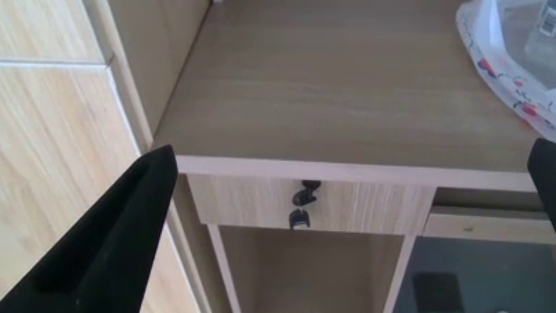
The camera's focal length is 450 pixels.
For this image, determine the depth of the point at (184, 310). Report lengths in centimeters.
78.3 cm
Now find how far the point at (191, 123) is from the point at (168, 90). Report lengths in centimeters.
5.8 cm
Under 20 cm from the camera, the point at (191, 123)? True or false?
false
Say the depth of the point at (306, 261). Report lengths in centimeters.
105.2 cm
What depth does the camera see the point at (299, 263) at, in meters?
1.047 m
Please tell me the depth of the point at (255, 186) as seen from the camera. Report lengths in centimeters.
54.1 cm
